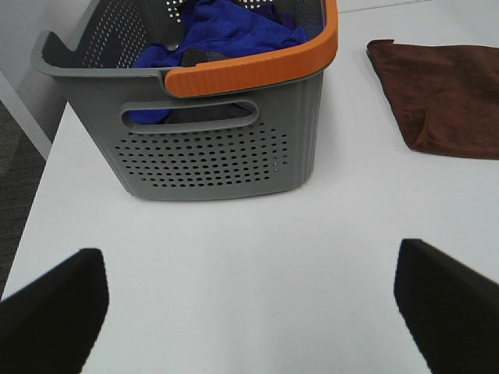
**Work out how far the gripper fingertips are from the grey perforated basket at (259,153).**
26.5 centimetres

